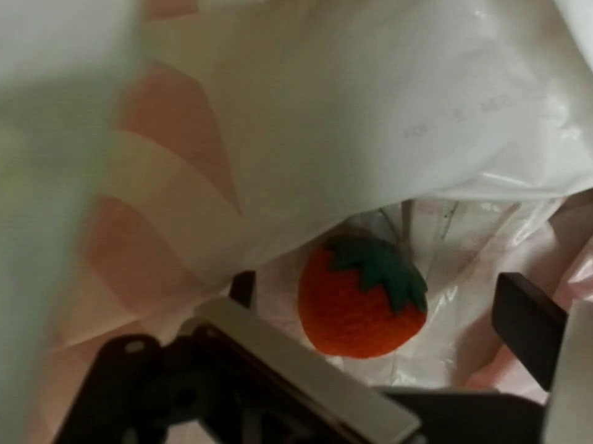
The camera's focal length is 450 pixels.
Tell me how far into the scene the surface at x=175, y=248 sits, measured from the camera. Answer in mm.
Around 153mm.

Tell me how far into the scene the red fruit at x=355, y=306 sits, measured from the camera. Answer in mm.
Around 147mm.

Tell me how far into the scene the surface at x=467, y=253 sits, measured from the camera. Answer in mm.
Around 179mm.

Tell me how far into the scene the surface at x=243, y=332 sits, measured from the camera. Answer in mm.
Around 108mm.

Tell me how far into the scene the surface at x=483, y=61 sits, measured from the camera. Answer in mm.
Around 135mm.

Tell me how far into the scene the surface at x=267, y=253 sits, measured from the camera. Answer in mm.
Around 151mm.

